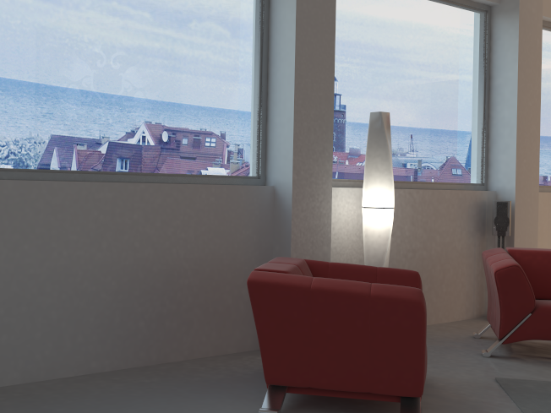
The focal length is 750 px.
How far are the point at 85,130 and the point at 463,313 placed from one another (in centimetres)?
407

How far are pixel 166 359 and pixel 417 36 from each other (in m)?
3.68

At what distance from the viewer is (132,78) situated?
4.90 meters

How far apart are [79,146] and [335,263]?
5.94 ft

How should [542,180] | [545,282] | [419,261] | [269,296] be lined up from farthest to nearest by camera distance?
[542,180] → [419,261] → [545,282] → [269,296]

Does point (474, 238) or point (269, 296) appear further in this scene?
point (474, 238)

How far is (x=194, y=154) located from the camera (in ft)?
17.2

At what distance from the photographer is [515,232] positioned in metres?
7.25

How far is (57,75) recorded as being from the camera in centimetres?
456

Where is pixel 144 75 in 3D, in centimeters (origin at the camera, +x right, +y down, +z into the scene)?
(-88, -88, 496)

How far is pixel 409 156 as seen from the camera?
22.1ft

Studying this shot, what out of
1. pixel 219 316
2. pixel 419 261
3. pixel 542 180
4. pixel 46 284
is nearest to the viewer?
pixel 46 284

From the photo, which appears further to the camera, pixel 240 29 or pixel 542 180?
pixel 542 180

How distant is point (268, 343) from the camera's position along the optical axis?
4016mm

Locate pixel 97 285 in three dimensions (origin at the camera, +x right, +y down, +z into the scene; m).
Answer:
(-1.12, 0.49, 4.65)

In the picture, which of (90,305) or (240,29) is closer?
(90,305)

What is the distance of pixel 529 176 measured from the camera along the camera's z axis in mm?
7375

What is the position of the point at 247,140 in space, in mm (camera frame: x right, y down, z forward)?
(-211, -489, 5545)

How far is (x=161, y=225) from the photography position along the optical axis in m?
4.94

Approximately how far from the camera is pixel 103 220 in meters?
4.66

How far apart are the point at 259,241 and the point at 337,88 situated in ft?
4.97

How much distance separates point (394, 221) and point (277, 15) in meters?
2.04

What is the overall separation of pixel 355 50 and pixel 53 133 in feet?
9.14
